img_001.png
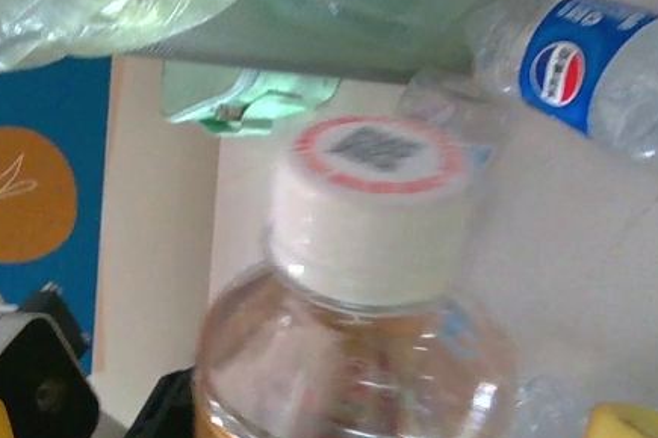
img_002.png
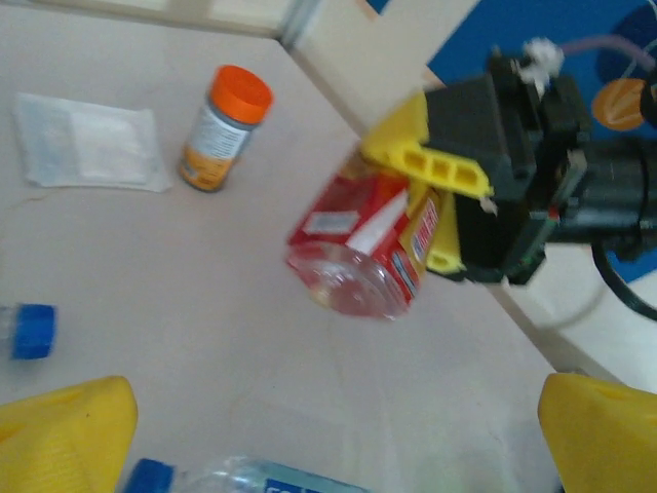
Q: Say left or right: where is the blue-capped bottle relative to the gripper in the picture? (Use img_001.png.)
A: right
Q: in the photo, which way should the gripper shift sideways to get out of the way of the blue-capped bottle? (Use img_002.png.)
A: right
